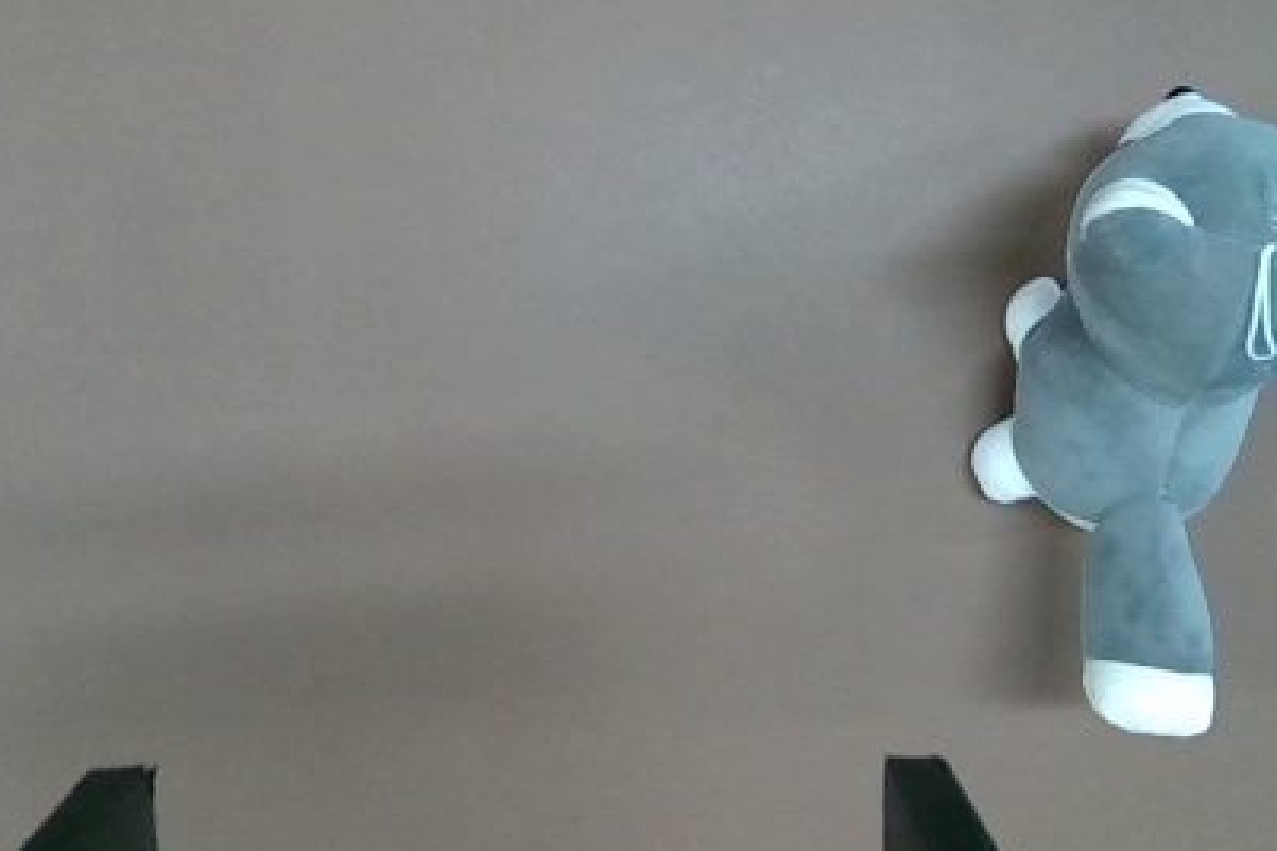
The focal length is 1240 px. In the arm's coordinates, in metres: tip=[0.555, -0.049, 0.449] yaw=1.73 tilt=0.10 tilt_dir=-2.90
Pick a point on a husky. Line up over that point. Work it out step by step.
Husky: pixel (1186, 393)
Where the gripper would land: (581, 434)
Offset right in the picture ≈ 0.251 m
Offset up in the picture ≈ 0.025 m
Picture right, in the arm's axes = (cos(yaw), sin(yaw)) = (cos(1.73), sin(1.73)) = (-0.159, 0.987)
Picture up, in the arm's axes = (-sin(yaw), cos(yaw)) = (-0.987, -0.159)
Move = offset right · picture right + offset up · picture up = 0.251 · (-0.159, 0.987) + 0.025 · (-0.987, -0.159) = (-0.065, 0.244) m
New position = tip + move = (0.555, -0.049) + (-0.065, 0.244) = (0.490, 0.195) m
Distance to move = √((-0.065)² + 0.244²) = 0.253 m
Lined up to begin with (within 0.02 m)? 0.253 ≥ 0.02, so no
